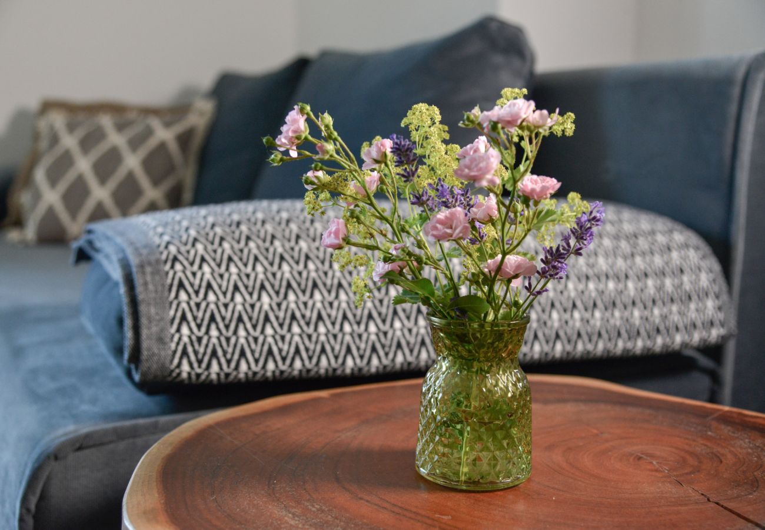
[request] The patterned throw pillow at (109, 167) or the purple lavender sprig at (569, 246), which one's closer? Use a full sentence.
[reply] Looking at the purple lavender sprig at (569, 246) and the patterned throw pillow at (109, 167), the camera sits closer to the purple lavender sprig.
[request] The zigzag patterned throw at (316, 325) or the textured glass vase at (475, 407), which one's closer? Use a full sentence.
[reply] Looking at the textured glass vase at (475, 407) and the zigzag patterned throw at (316, 325), the camera sits closer to the textured glass vase.
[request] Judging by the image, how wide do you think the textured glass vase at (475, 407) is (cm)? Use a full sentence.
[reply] The width across the textured glass vase at (475, 407) works out to 8.9 centimetres.
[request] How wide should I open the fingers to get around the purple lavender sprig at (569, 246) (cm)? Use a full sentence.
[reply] The purple lavender sprig at (569, 246) has a width of 1.9 centimetres.
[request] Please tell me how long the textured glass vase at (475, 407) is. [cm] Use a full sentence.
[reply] In real life, the textured glass vase at (475, 407) is about 13.5 centimetres long.
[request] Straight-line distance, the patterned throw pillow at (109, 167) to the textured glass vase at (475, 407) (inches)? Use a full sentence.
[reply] Measured point to point, the patterned throw pillow at (109, 167) and the textured glass vase at (475, 407) are 64.6 inches apart.
